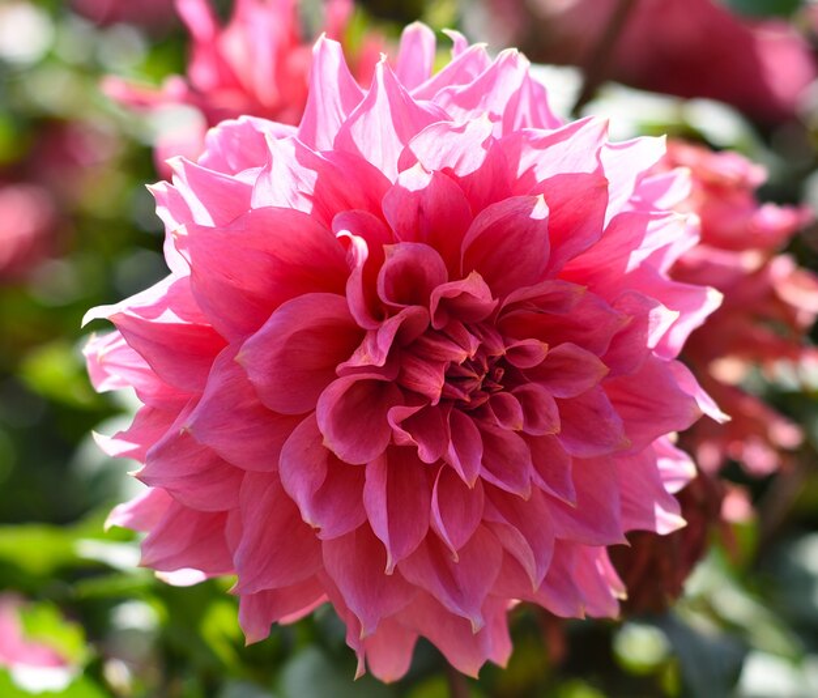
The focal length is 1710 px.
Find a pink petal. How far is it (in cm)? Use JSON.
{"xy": [263, 265], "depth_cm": 41.2}
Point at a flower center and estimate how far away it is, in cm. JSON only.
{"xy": [473, 381], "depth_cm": 42.7}
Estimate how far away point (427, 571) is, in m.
0.421
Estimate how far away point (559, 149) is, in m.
0.415
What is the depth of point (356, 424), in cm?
42.4
